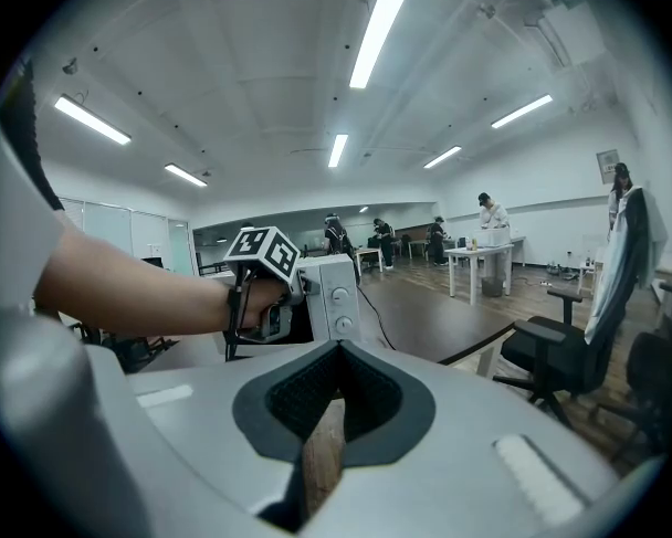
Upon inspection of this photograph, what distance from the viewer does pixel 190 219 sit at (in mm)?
4111

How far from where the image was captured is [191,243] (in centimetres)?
411.0

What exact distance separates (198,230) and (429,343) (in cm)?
628.2

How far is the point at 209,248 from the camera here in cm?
483.9

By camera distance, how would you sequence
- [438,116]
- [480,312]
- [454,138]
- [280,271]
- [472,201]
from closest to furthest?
[280,271] < [480,312] < [438,116] < [454,138] < [472,201]

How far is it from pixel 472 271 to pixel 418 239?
3.92m

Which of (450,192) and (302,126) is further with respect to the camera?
(450,192)

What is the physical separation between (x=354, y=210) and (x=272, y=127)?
340.6cm

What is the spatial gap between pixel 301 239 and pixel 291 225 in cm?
53.0

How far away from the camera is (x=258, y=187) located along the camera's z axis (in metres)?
4.30

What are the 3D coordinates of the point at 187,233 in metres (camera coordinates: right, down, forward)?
(-4.424, -0.996, 3.979)

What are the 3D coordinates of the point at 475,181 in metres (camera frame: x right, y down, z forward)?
(3.759, -2.322, 3.331)

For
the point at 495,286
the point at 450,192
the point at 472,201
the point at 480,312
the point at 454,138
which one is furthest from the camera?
the point at 450,192

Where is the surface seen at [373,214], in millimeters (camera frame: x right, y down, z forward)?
(1253, -1838, 5407)

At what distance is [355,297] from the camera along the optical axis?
39.8 centimetres

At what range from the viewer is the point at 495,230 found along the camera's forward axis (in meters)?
1.67

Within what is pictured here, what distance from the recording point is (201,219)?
13.757ft

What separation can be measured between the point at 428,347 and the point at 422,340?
0.115ft

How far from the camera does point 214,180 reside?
158.20 inches

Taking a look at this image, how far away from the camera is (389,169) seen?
4.58 meters

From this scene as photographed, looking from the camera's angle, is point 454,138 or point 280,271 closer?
point 280,271

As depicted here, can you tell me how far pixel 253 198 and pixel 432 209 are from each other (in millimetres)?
5855
